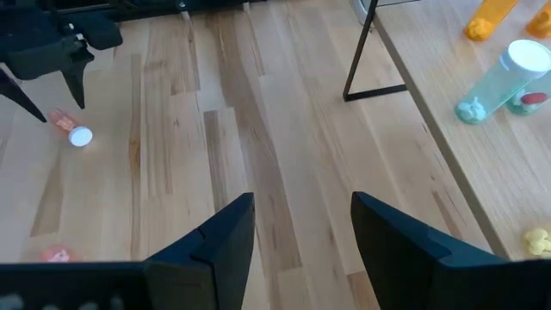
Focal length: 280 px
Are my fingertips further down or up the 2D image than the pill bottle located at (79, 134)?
down
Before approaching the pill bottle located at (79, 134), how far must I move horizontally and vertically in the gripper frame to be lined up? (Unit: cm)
27.5 centimeters to the left and 4.6 centimeters down
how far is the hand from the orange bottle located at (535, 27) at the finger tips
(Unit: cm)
30.5 centimeters
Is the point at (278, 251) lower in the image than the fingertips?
yes
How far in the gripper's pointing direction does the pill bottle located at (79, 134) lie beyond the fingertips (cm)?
25.1 centimeters
